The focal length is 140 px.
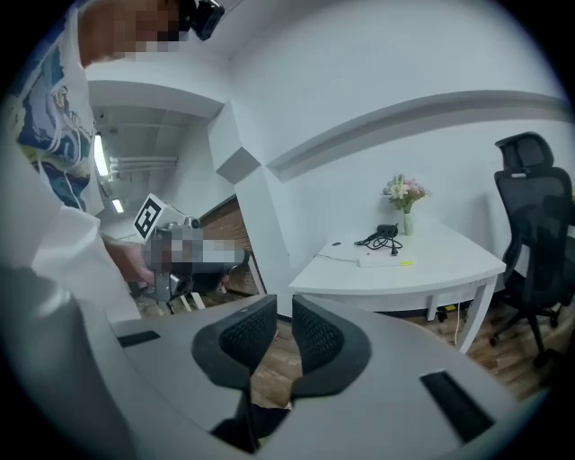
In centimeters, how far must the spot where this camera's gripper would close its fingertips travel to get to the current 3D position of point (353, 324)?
6.3

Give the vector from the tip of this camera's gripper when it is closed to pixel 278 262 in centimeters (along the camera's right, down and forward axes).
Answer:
(-7.5, 25.0, 103.3)

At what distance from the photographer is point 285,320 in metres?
1.282

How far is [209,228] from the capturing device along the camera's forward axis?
2.156m

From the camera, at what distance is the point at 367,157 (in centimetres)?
77.0

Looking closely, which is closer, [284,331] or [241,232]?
[284,331]

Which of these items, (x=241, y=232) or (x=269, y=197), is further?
(x=241, y=232)

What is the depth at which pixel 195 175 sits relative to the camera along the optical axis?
1.845m

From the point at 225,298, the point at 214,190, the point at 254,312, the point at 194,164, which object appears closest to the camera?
the point at 254,312

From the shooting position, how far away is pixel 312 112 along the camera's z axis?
0.732m

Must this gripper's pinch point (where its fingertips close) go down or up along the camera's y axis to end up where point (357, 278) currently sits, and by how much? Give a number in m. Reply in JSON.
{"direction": "down", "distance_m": 0.137}

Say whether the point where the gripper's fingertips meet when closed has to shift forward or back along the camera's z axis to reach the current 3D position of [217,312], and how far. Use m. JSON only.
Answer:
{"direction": "back", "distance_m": 0.042}

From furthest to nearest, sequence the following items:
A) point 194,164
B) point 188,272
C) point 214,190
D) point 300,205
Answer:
1. point 194,164
2. point 214,190
3. point 300,205
4. point 188,272

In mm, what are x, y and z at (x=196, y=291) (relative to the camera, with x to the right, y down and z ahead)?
(-152, 107, 189)

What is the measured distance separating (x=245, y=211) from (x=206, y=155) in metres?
1.159

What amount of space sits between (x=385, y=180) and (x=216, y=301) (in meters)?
2.895

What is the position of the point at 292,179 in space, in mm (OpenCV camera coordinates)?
(41, -411, 1113)

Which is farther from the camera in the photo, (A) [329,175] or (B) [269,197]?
(B) [269,197]

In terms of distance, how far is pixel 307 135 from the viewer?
2.600 feet

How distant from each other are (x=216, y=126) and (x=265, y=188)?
0.783m

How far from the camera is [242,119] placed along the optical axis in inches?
35.58

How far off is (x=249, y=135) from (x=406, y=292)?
1308 mm

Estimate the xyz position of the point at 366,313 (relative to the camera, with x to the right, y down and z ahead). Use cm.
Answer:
(4.9, 5.4, 7.0)

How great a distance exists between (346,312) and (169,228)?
0.231 metres

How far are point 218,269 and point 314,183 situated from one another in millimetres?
988

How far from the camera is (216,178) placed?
1533mm

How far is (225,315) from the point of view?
0.200 feet
